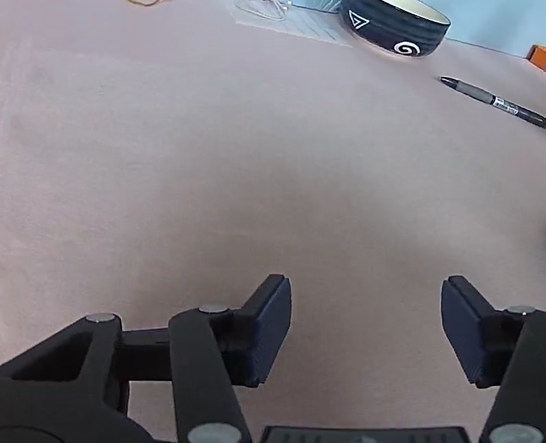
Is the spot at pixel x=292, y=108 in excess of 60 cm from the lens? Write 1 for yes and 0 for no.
0

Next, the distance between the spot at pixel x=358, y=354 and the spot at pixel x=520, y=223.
about 17.2 cm

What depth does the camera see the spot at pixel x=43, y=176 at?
about 19.2 cm

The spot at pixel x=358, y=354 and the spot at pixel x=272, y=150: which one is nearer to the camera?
the spot at pixel x=358, y=354

